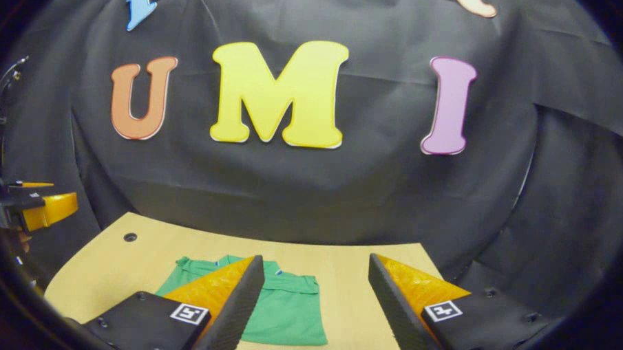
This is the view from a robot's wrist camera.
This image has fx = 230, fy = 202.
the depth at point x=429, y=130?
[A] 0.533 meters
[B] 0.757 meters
[A]
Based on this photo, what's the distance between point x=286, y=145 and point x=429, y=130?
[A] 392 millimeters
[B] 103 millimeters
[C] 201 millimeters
[A]
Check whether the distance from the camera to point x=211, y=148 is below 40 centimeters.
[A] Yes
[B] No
[B]
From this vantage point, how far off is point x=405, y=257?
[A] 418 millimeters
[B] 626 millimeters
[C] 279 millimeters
[B]
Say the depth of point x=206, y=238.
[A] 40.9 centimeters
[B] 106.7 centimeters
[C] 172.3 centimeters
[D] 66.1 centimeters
[D]
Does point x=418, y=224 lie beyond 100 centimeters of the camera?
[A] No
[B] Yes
[A]
